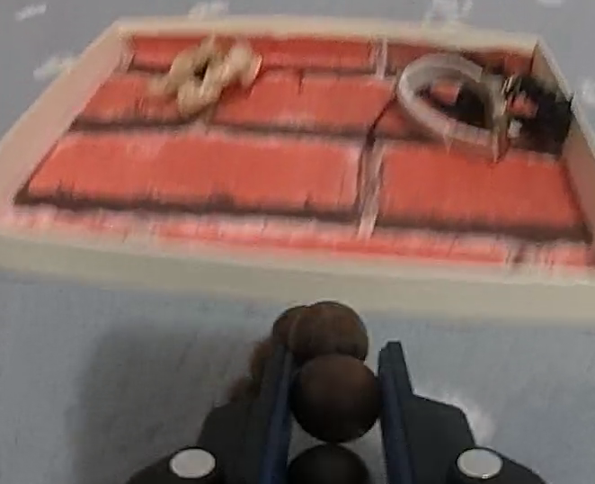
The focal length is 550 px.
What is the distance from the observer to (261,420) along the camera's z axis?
0.088 m

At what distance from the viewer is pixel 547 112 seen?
0.297m

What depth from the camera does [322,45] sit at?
0.392m

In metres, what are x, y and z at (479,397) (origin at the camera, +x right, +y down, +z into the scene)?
(0.069, 0.060, 0.200)

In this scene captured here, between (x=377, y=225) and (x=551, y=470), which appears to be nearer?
(x=551, y=470)

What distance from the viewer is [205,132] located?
1.102ft

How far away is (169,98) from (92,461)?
0.845 ft

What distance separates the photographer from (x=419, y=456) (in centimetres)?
7.9

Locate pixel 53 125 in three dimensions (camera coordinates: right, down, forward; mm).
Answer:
(-161, -74, 332)

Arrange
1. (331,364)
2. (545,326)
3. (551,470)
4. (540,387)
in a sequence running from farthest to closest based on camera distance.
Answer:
(545,326) > (540,387) > (551,470) > (331,364)

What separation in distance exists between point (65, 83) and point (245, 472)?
0.332m

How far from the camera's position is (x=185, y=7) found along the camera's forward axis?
1.640ft

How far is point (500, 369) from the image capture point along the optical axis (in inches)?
8.19

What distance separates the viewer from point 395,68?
1.277ft

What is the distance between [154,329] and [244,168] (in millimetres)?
115

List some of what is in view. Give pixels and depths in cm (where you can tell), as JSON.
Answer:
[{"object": "brown wooden bead bracelet", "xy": [332, 397]}, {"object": "white bangle", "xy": [440, 101]}, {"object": "shallow white tray", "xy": [294, 266], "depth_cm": 21.6}]

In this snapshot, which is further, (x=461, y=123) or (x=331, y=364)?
(x=461, y=123)

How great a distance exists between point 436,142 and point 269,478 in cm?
27.7
